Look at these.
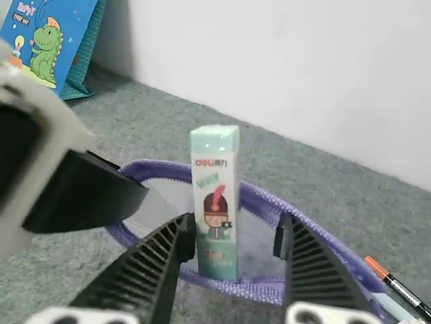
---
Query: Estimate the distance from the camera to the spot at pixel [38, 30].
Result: 52 centimeters.
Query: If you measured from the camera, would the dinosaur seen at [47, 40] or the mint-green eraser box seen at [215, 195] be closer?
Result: The mint-green eraser box.
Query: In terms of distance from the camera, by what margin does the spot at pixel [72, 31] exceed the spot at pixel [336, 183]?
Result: 14 centimeters.
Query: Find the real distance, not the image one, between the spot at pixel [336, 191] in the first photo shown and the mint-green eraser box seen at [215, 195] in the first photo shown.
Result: 29 centimeters.
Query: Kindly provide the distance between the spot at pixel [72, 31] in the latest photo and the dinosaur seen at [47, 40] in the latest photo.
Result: 5 centimeters.
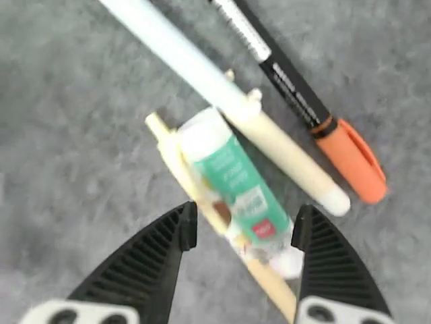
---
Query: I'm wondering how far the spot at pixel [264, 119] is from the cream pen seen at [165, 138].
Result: 4 centimeters.
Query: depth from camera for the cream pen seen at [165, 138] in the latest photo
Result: 13 centimeters.
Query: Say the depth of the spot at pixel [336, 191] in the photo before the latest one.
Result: 36 centimeters.
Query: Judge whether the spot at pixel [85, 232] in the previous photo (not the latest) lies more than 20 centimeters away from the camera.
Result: Yes.
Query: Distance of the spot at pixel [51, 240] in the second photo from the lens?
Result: 14 centimeters.
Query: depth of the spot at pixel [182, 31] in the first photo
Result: 50 centimeters.
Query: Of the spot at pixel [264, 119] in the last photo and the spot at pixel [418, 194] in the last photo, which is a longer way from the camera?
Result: The spot at pixel [418, 194] in the last photo.
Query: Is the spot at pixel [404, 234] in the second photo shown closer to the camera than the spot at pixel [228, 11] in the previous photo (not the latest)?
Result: Yes.
